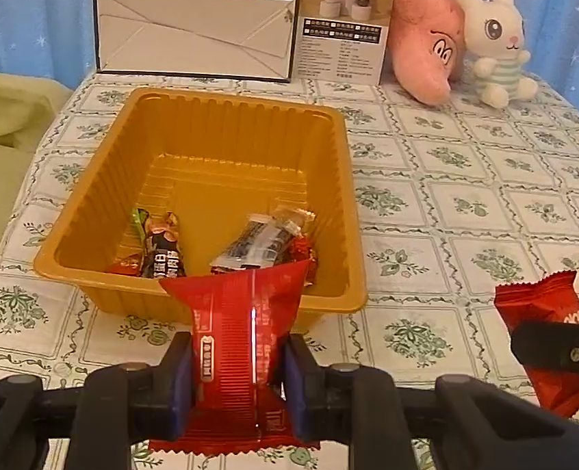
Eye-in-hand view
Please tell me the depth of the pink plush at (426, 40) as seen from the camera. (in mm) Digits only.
685
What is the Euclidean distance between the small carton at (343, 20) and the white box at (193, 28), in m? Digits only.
0.206
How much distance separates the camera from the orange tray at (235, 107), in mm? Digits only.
496
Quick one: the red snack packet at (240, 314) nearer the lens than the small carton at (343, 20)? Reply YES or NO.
YES
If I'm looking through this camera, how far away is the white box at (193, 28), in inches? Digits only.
24.8
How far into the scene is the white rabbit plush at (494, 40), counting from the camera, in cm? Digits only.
65.8
